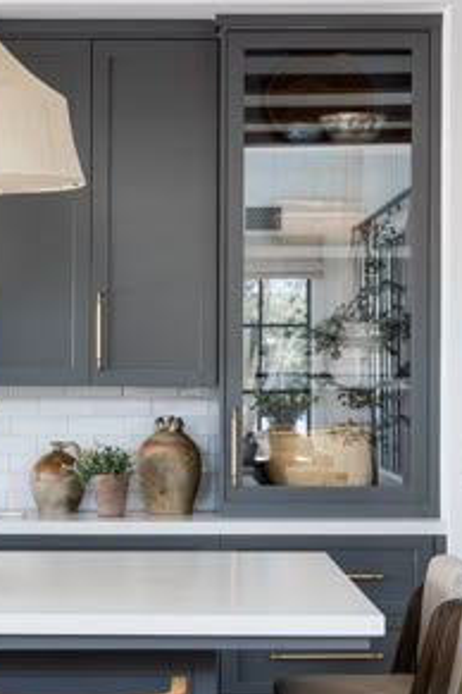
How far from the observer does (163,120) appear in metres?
5.98

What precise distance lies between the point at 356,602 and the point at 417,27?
279cm

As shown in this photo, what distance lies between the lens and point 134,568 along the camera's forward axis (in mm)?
4207

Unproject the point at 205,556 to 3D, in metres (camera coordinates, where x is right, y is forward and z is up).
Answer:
(-0.06, 4.48, -0.53)

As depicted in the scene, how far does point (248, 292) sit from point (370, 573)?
101cm

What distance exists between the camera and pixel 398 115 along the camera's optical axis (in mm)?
5858

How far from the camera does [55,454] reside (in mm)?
5994

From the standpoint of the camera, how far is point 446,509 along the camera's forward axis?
576 centimetres

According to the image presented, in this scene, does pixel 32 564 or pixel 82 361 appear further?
pixel 82 361

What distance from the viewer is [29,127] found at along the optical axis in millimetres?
3712

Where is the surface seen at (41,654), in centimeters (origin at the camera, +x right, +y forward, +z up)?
(-40, 368, -65)

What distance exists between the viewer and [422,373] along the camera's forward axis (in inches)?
229

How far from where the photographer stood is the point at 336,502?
19.1ft

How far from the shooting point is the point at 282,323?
586 centimetres

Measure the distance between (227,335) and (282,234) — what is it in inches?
15.0

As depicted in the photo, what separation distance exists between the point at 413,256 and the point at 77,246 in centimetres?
113

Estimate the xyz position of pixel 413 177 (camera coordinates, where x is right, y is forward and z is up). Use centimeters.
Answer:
(60, 585, 56)

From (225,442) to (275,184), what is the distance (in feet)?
2.87

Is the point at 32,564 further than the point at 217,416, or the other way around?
the point at 217,416

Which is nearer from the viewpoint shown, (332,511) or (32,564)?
(32,564)

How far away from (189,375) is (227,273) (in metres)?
0.38
